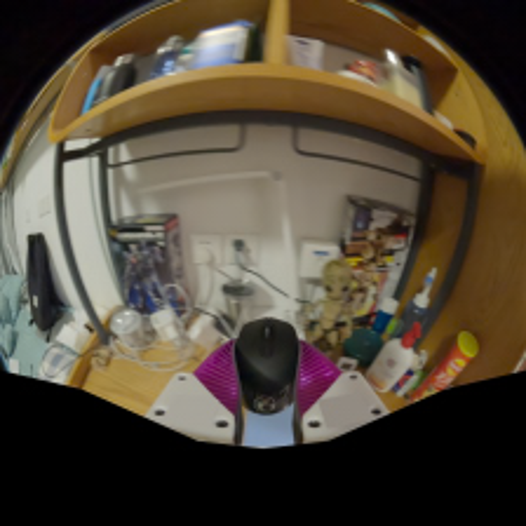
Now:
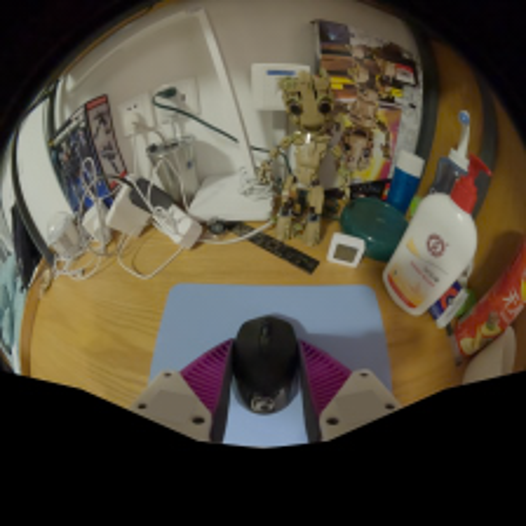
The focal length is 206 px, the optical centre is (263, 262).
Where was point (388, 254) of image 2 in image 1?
[369, 363]
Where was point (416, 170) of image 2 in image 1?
[392, 309]
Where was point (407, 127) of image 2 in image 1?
[391, 279]
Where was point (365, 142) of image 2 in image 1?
[362, 295]
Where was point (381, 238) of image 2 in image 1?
[365, 355]
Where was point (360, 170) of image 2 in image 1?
[358, 310]
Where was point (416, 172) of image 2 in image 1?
[391, 311]
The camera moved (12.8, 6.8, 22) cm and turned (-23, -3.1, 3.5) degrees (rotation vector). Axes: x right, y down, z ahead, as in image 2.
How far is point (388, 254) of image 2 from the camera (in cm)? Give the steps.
Match in image 1: (369, 363)
Lens distortion: too large to triangulate
Depth by eye: about 24.9 cm
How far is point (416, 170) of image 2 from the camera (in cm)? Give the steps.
Match in image 1: (392, 309)
Lens distortion: too large to triangulate
Depth by eye: about 23.0 cm
